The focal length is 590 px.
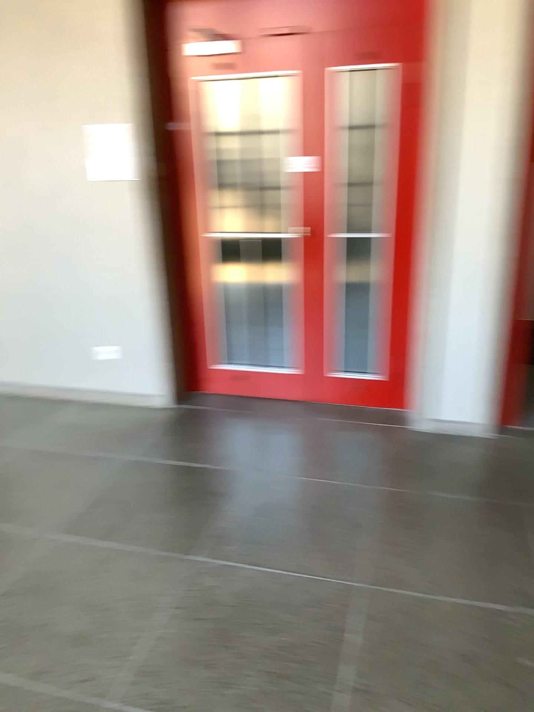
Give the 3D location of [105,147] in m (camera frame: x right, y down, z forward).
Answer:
(-0.91, -1.14, 3.35)

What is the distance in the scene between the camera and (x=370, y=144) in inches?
127

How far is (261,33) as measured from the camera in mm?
3178

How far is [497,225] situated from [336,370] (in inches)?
50.1

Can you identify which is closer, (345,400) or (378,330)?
(378,330)

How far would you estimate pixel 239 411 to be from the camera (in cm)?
371

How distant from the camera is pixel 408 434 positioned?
3348 mm

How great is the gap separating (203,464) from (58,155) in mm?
1984

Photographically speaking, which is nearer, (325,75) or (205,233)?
(325,75)

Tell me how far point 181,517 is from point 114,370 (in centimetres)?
150

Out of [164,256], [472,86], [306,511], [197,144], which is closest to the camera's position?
[306,511]

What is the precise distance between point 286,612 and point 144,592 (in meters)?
0.54

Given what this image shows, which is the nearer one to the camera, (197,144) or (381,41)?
(381,41)

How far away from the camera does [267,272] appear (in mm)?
3621

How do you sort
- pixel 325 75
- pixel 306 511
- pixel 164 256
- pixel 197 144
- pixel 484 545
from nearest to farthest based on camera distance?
pixel 484 545, pixel 306 511, pixel 325 75, pixel 197 144, pixel 164 256

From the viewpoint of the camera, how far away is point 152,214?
366 cm

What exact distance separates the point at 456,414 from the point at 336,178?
1.55 m

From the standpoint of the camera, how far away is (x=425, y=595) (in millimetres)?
2143

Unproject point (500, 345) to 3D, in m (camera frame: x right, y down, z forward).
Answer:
(1.23, -0.02, 3.10)

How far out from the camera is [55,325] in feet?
12.5

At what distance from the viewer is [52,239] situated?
3615 millimetres

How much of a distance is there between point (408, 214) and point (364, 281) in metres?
0.52

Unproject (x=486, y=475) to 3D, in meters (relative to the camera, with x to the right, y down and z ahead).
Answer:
(1.08, 0.62, 2.88)
